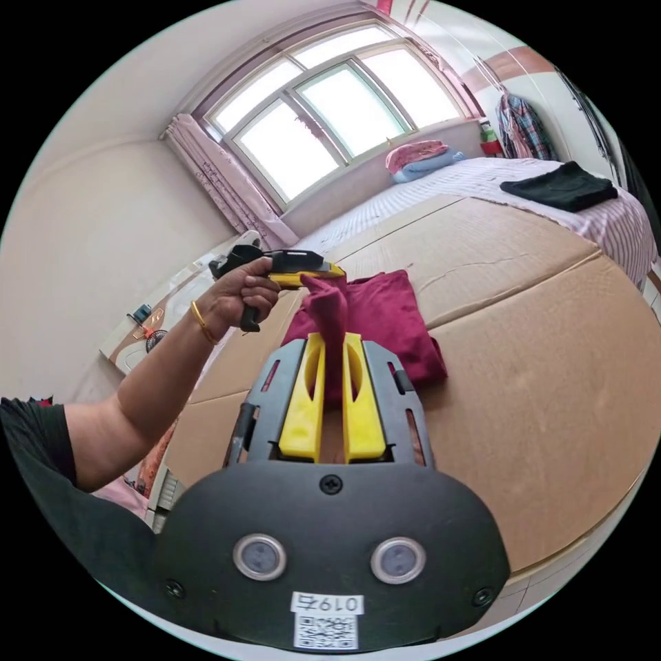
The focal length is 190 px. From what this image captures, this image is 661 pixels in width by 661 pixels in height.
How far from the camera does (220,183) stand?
2315 millimetres

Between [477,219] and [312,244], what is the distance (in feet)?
5.715

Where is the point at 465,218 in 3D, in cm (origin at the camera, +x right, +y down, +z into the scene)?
(41.8, -35.2, 46.1)

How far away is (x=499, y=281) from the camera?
9.74 inches

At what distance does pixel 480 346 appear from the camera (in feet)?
0.678

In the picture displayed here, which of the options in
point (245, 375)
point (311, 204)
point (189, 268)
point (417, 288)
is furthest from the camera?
point (311, 204)

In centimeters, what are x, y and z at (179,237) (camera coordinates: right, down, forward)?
(-202.8, -126.3, 195.8)

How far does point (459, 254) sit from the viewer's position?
0.364 meters

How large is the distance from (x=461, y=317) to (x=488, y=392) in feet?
0.436

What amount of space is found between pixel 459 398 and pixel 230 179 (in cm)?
371.4

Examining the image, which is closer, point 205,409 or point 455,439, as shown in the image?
point 455,439

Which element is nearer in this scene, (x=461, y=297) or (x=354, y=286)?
(x=461, y=297)

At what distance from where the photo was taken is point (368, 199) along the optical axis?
2.342 metres

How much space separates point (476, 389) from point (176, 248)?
295.5 centimetres

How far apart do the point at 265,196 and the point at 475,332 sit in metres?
3.736

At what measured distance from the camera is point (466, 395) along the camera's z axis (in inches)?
7.05

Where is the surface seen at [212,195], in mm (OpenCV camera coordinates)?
(-1948, -2230, 2400)

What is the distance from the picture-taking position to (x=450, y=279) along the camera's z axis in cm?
33.2

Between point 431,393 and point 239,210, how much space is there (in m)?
3.545

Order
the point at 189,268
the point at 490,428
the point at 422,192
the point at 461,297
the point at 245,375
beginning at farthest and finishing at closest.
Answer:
the point at 189,268, the point at 422,192, the point at 245,375, the point at 461,297, the point at 490,428

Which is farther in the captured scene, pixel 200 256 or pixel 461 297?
pixel 200 256

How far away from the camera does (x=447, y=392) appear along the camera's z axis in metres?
0.197

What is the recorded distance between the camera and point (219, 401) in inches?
23.13
